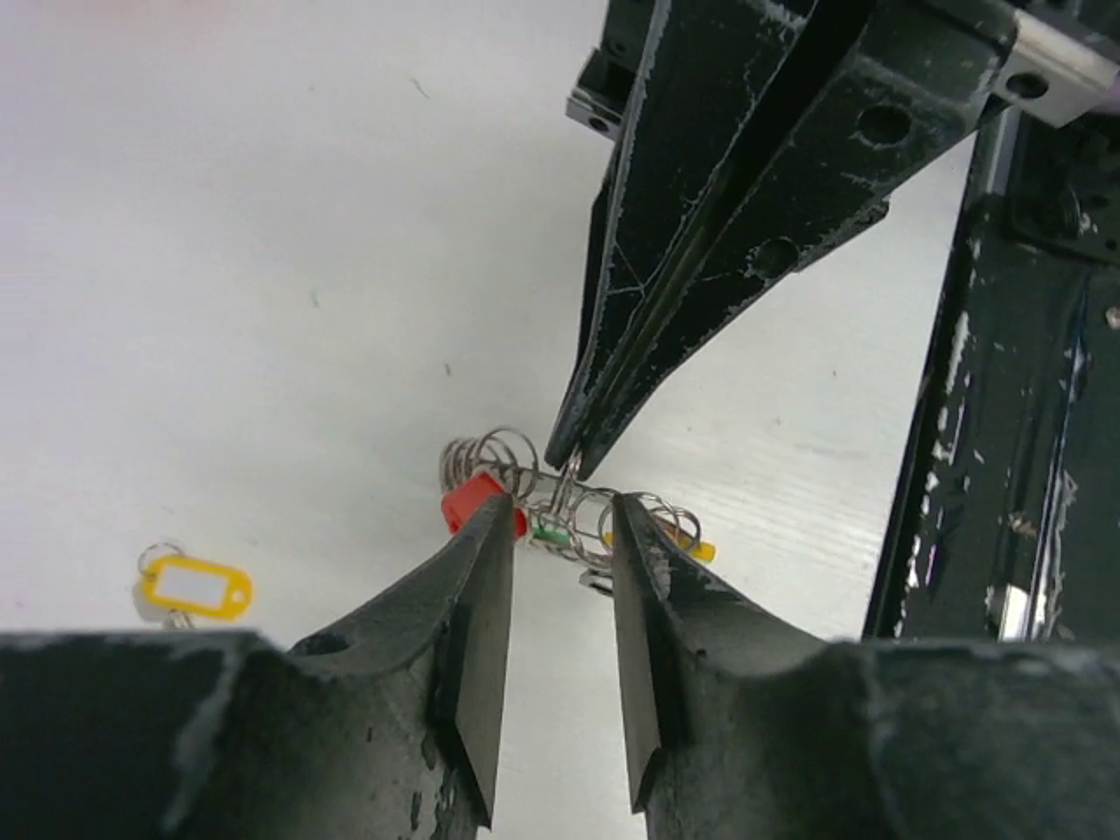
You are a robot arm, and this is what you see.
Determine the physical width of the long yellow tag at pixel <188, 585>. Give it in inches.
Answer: 0.9
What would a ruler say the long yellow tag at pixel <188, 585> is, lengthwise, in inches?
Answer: 1.9
